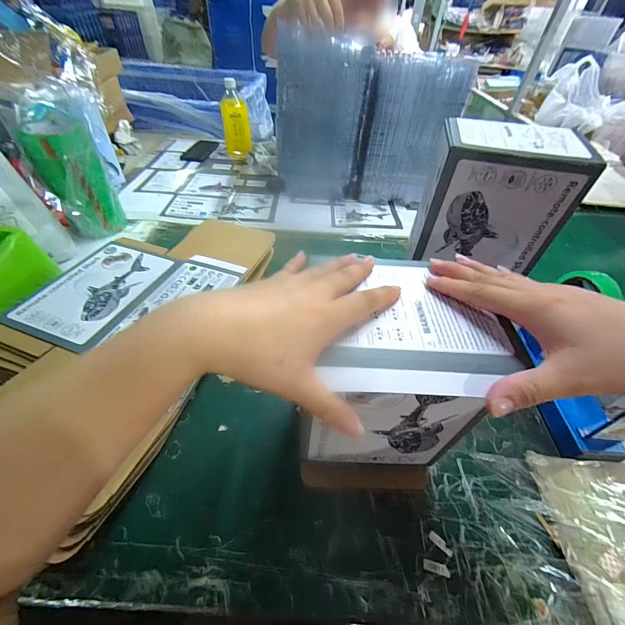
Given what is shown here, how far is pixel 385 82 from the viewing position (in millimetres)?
617

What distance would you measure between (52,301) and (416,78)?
75.0cm

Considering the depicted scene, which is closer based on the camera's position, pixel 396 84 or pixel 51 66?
pixel 51 66

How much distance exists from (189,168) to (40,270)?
546 mm

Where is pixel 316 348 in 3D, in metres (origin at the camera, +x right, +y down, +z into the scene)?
(0.002, 0.021, 0.176)

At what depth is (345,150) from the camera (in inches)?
28.39

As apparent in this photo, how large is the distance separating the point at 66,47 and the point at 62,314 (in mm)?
421

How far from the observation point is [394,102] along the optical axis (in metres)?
0.634

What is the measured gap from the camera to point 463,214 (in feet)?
1.192

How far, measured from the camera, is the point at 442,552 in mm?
296

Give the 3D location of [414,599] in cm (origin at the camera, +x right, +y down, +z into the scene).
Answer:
(9.2, 25.9, 27.1)

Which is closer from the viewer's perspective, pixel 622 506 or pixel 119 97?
pixel 622 506

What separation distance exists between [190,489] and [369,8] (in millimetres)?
1220

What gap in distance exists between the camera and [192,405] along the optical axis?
388 millimetres

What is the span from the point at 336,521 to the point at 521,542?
18.8 cm

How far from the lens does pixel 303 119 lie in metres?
0.675

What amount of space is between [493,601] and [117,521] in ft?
1.191

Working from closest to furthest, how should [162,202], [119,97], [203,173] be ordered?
[162,202] < [203,173] < [119,97]

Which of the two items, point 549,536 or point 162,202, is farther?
point 162,202

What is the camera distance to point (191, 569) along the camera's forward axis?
0.277 meters

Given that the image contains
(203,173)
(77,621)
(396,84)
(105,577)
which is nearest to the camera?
(105,577)

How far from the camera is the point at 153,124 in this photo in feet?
3.440

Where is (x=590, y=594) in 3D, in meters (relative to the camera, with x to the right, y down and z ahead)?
(0.251, 0.254, 0.270)
